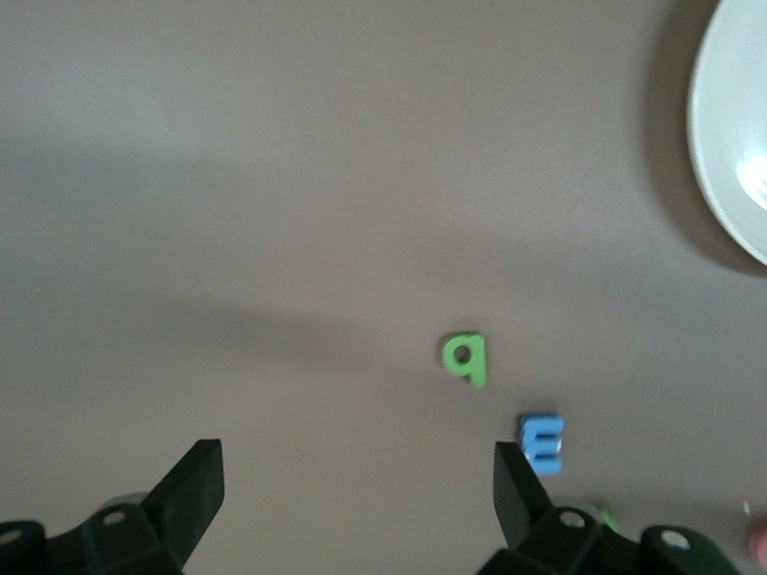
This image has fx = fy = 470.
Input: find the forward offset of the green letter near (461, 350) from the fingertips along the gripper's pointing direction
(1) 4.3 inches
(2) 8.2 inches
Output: 1
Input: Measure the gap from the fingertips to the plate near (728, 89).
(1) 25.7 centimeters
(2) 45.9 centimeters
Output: 1
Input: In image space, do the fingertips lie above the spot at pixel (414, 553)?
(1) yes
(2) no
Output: 1
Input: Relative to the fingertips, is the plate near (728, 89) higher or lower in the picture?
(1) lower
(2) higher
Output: 2
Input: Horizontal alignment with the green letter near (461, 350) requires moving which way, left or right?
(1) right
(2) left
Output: 1
